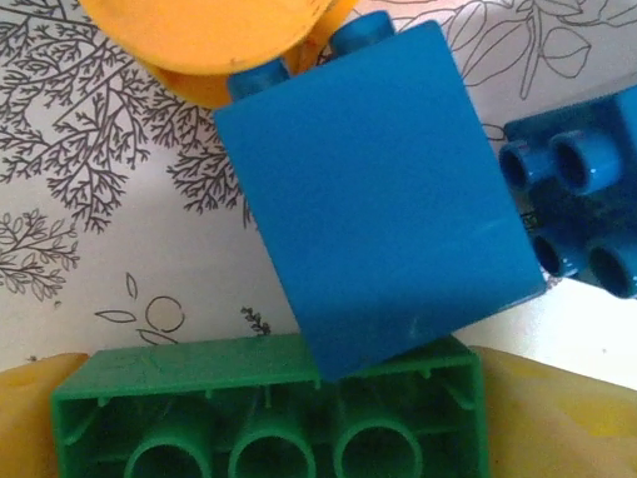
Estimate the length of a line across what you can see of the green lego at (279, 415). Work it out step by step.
Physical size ≈ 6.7 cm
Edge pixels: (53, 415), (484, 415)
Size in the image = 484 - 53 = 431 px
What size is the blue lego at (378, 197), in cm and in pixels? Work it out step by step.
Physical size ≈ 3.8 cm
Edge pixels: (323, 65), (437, 336)
Size in the image = √((437 - 323)² + (336 - 65)²) = 294 px
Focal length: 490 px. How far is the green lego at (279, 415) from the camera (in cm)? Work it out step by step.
Depth = focal length × physical size / size in the image = 490 × 6.7 / 431 = 7.6 cm
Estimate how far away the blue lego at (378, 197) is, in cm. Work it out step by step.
Depth = focal length × physical size / size in the image = 490 × 3.8 / 294 = 6.3 cm
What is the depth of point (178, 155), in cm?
9.4
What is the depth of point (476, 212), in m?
0.062
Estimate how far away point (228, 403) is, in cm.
8.0
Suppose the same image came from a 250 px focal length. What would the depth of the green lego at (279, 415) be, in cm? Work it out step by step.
Depth = focal length × physical size / size in the image = 250 × 6.7 / 431 = 3.9 cm
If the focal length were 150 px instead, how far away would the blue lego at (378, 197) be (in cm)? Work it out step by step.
Depth = focal length × physical size / size in the image = 150 × 3.8 / 294 = 1.9 cm
